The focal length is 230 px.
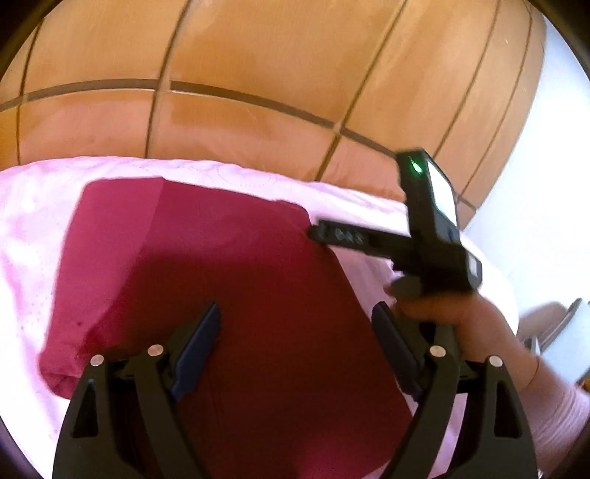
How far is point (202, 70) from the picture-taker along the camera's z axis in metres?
0.27

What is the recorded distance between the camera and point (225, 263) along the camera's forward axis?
174 mm

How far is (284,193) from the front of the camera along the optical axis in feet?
1.28

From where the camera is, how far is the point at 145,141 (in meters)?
0.32

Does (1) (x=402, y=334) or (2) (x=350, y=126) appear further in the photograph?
(2) (x=350, y=126)

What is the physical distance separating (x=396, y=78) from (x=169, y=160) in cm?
51.6

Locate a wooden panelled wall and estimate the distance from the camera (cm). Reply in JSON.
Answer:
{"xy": [258, 74], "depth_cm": 30.7}

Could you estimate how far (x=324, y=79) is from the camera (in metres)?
0.35

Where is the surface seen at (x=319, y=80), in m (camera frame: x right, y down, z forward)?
(0.052, -0.320, 0.346)

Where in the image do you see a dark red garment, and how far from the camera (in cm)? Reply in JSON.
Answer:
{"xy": [229, 265], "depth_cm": 17.4}

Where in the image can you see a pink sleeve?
(553,405)

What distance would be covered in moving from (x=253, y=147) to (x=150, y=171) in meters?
0.21

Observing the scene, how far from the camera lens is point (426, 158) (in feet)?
0.56

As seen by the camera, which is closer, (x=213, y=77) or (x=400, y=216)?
(x=213, y=77)

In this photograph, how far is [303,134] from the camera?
0.43 metres

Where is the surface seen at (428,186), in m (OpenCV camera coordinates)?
(0.115, -0.052, 0.162)

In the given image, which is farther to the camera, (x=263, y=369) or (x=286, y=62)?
(x=286, y=62)

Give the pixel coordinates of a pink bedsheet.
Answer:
(22, 228)

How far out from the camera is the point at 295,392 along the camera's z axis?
0.12 meters

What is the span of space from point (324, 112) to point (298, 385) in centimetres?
46.4

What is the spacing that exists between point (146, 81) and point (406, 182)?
41.1 centimetres
